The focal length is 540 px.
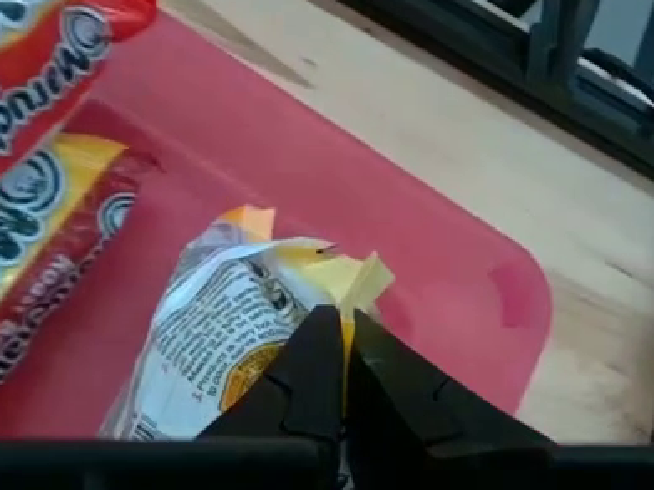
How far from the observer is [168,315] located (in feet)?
0.401

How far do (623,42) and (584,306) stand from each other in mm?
1543

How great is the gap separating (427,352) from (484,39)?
14.1 cm

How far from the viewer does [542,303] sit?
24.0 centimetres

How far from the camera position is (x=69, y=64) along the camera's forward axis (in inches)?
5.43

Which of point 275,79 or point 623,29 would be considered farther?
point 623,29

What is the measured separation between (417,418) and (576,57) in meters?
0.219

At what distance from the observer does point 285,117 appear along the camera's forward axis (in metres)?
0.225

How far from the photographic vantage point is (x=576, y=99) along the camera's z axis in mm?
245

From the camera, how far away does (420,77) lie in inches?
9.83

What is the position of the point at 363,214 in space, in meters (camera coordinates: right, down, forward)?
(0.014, -0.012, 0.224)

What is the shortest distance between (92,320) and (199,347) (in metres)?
0.089

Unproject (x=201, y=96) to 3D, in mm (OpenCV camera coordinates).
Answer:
(-51, -60, 217)

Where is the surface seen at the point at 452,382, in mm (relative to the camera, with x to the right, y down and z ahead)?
(16, 18, 74)

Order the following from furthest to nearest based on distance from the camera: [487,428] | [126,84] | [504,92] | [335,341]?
[504,92], [126,84], [335,341], [487,428]

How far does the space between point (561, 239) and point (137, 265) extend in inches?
7.16

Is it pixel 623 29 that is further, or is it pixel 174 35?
pixel 623 29

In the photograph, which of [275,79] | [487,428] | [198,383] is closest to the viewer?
[487,428]

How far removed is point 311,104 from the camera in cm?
23.2

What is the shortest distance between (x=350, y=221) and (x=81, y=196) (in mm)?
106

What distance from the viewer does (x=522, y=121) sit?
0.257 meters

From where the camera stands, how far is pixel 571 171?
25.9 cm

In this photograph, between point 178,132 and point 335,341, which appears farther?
point 178,132
